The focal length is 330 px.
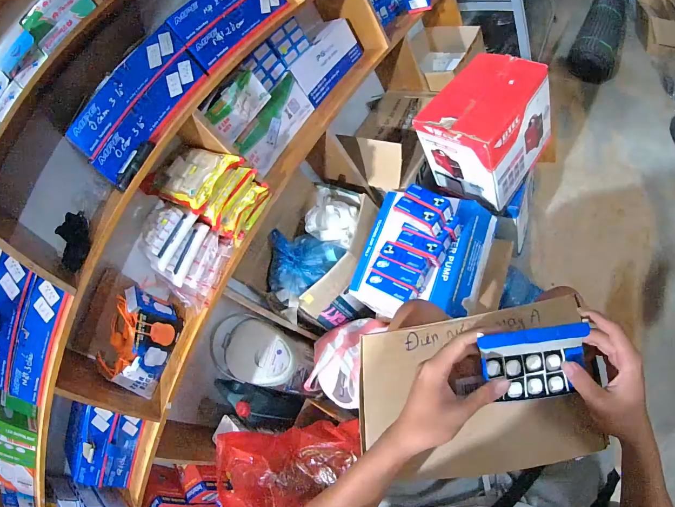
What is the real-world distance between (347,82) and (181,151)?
50.7cm

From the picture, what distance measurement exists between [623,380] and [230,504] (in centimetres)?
98.9

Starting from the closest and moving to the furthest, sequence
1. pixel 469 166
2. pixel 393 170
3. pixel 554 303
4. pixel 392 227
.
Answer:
pixel 554 303 < pixel 469 166 < pixel 392 227 < pixel 393 170

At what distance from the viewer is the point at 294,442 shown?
0.890 m

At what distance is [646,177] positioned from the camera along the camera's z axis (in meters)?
0.908

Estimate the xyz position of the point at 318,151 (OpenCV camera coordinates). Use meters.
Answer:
(-0.068, -0.330, 1.051)

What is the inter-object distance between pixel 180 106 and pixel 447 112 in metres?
0.627

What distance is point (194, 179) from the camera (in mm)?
648

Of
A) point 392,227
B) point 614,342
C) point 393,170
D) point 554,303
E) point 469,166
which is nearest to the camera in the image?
point 614,342

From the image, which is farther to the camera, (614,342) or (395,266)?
(395,266)

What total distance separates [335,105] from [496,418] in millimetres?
831

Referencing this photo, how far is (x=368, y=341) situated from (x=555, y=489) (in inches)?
13.57

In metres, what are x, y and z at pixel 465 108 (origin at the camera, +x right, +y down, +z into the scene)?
(0.304, -0.365, 0.728)

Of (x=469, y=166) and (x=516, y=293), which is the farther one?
(x=516, y=293)

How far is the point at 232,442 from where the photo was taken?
0.808 m

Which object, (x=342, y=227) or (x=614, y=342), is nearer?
(x=614, y=342)

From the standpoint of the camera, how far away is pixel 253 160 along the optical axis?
0.782 metres

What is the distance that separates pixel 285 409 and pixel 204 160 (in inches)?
30.31

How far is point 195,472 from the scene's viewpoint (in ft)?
2.623

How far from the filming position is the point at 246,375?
2.967 ft

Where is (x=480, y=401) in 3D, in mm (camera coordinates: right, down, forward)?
(132, 144, 276)

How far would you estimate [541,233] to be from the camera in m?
1.036

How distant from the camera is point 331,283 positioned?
901 mm
